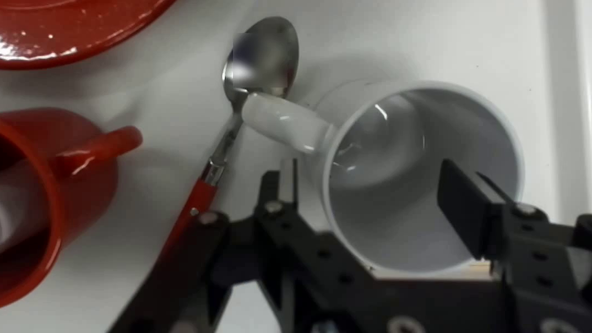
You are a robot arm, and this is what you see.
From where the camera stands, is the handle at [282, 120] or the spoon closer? the handle
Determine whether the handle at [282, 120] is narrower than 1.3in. yes
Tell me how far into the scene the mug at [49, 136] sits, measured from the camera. roughly 7.6in
